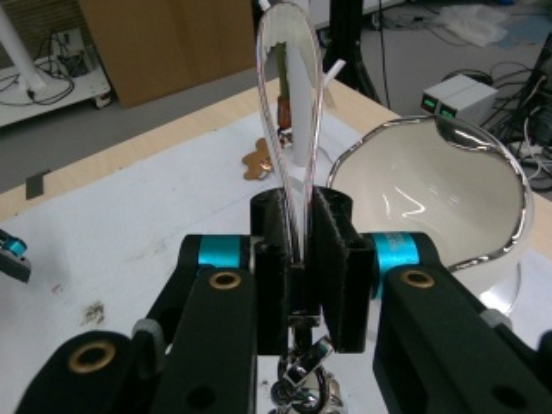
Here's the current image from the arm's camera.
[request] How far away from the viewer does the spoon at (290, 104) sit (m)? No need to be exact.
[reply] The depth is 0.36 metres.
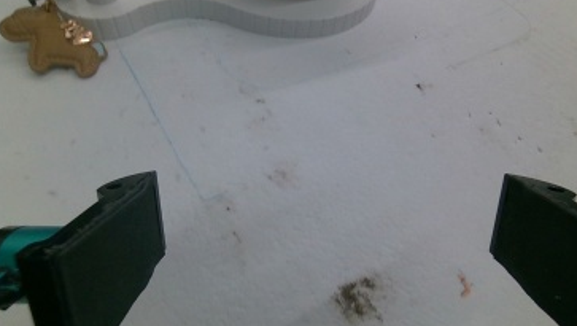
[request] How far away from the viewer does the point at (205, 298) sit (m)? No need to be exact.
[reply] The depth is 0.15 metres.
